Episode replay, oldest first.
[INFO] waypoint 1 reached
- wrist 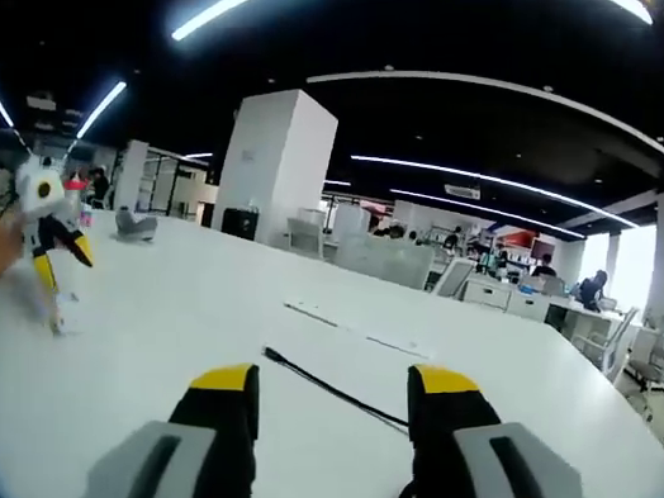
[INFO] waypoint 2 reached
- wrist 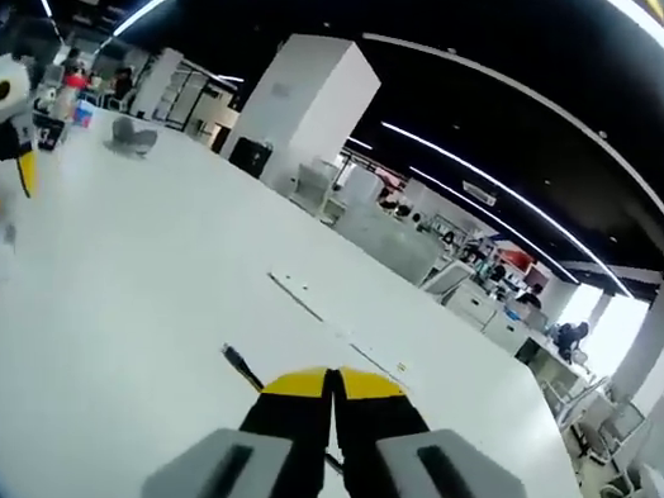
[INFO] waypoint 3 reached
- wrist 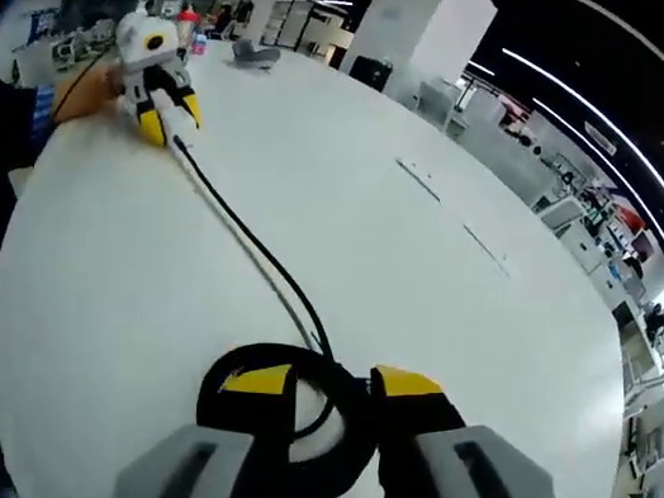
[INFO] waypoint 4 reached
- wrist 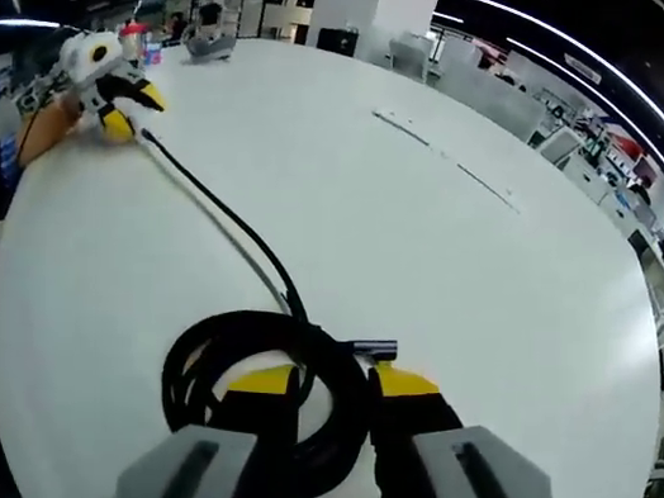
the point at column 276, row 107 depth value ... 0.37 m.
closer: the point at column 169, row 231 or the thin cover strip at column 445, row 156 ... The point at column 169, row 231.
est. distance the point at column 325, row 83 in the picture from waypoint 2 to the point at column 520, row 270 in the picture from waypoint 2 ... 4.83 m.
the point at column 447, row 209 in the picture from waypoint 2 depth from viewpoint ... 4.93 m.
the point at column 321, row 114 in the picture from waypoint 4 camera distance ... 0.37 m.
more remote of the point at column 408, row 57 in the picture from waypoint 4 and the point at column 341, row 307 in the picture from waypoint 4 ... The point at column 408, row 57 in the picture from waypoint 4.
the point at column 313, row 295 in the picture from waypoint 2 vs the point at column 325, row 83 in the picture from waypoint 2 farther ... The point at column 325, row 83 in the picture from waypoint 2.
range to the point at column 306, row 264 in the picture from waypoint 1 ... 1.06 m.
